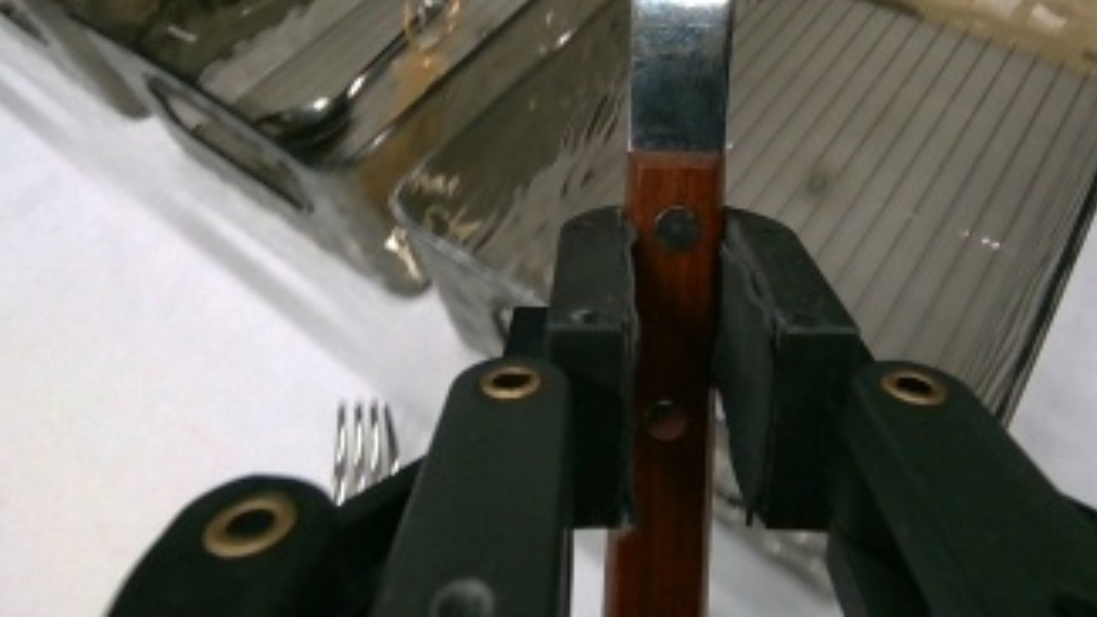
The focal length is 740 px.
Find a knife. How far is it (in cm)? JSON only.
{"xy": [676, 146], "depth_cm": 9.2}
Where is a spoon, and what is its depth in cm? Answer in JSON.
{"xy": [369, 75], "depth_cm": 34.4}
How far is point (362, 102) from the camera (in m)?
0.334
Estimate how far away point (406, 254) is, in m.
0.254
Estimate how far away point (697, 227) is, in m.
0.091
